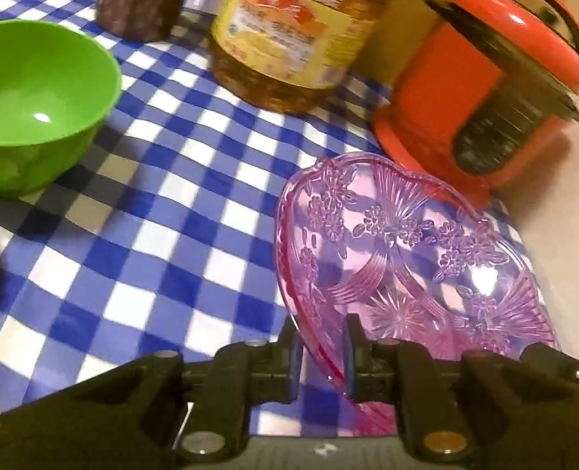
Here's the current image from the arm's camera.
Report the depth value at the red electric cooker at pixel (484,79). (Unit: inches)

14.6 in, roughly.

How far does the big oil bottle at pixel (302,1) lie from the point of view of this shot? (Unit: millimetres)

Roughly 345 mm.

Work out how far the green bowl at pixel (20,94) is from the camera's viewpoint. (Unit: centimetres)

Approximately 26.4 cm.

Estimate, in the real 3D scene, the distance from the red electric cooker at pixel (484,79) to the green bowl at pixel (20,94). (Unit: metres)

Roughly 0.433 m.

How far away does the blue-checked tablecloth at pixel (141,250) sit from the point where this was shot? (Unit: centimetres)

I'd estimate 26.9 cm.

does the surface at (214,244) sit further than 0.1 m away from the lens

yes

